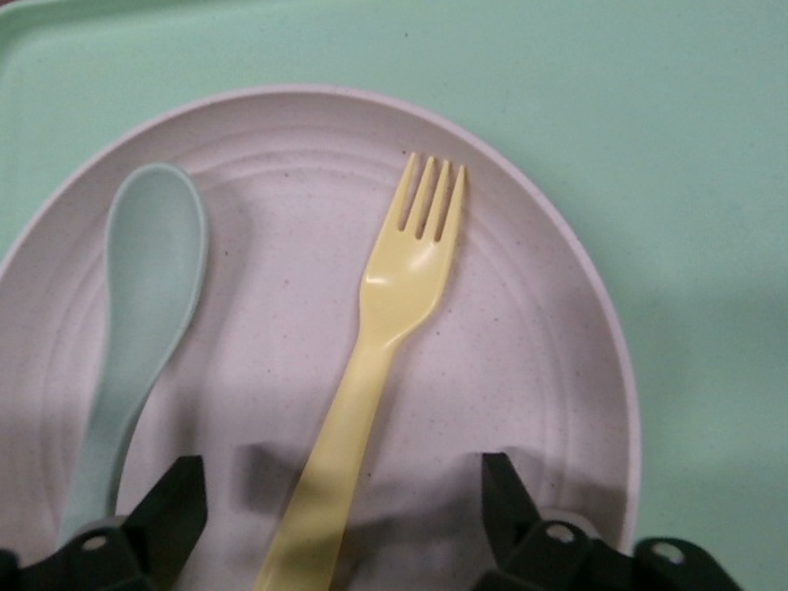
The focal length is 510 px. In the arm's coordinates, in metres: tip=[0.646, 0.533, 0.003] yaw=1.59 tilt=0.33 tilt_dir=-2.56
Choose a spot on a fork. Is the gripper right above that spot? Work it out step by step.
Fork: pixel (407, 267)
Spot straight below the gripper: (344, 465)
Gap right in the picture ≈ 0.023 m
Gap up in the picture ≈ 0.062 m
Picture right, in the arm's axes = (cos(yaw), sin(yaw)) = (cos(1.59), sin(1.59)) = (-0.019, 1.000)
Picture up, in the arm's axes = (-sin(yaw), cos(yaw)) = (-1.000, -0.019)
Move = gap right × picture right + gap up × picture up = 0.023 × (-0.019, 1.000) + 0.062 × (-1.000, -0.019) = (-0.062, 0.022) m
Goal = tip + move = (0.646, 0.533) + (-0.062, 0.022) = (0.584, 0.555) m
Distance to move = √((-0.062)² + 0.022²) = 0.066 m
Lined up (within 0.02 m)? 0.066 ≥ 0.02, so no
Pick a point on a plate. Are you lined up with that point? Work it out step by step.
Plate: pixel (519, 370)
Spot straight below the gripper: (344, 465)
Gap right in the picture ≈ 0.057 m
Gap up in the picture ≈ 0.029 m
Picture right, in the arm's axes = (cos(yaw), sin(yaw)) = (cos(1.59), sin(1.59)) = (-0.019, 1.000)
Picture up, in the arm's axes = (-sin(yaw), cos(yaw)) = (-1.000, -0.019)
Move = gap right × picture right + gap up × picture up = 0.057 × (-0.019, 1.000) + 0.029 × (-1.000, -0.019) = (-0.030, 0.056) m
Goal = tip + move = (0.646, 0.533) + (-0.030, 0.056) = (0.616, 0.589) m
Distance to move = √((-0.030)² + 0.056²) = 0.064 m
Lined up (within 0.02 m)? 0.064 ≥ 0.02, so no
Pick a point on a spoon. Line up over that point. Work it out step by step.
Spoon: pixel (156, 237)
Spot straight below the gripper: (344, 465)
Gap right in the picture ≈ -0.058 m
Gap up in the picture ≈ 0.073 m
Picture right, in the arm's axes = (cos(yaw), sin(yaw)) = (cos(1.59), sin(1.59)) = (-0.019, 1.000)
Picture up, in the arm's axes = (-sin(yaw), cos(yaw)) = (-1.000, -0.019)
Move = gap right × picture right + gap up × picture up = -0.058 × (-0.019, 1.000) + 0.073 × (-1.000, -0.019) = (-0.072, -0.059) m
Goal = tip + move = (0.646, 0.533) + (-0.072, -0.059) = (0.574, 0.474) m
Distance to move = √((-0.072)² + (-0.059)²) = 0.093 m
Lined up before the move (within 0.02 m)? 0.093 ≥ 0.02, so no
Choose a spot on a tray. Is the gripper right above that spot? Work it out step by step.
Tray: pixel (633, 86)
Spot straight below the gripper: (344, 465)
Gap right in the picture ≈ 0.099 m
Gap up in the picture ≈ 0.122 m
Picture right, in the arm's axes = (cos(yaw), sin(yaw)) = (cos(1.59), sin(1.59)) = (-0.019, 1.000)
Picture up, in the arm's axes = (-sin(yaw), cos(yaw)) = (-1.000, -0.019)
Move = gap right × picture right + gap up × picture up = 0.099 × (-0.019, 1.000) + 0.122 × (-1.000, -0.019) = (-0.124, 0.097) m
Goal = tip + move = (0.646, 0.533) + (-0.124, 0.097) = (0.522, 0.630) m
Distance to move = √((-0.124)² + 0.097²) = 0.157 m
Lined up (within 0.02 m)? 0.157 ≥ 0.02, so no
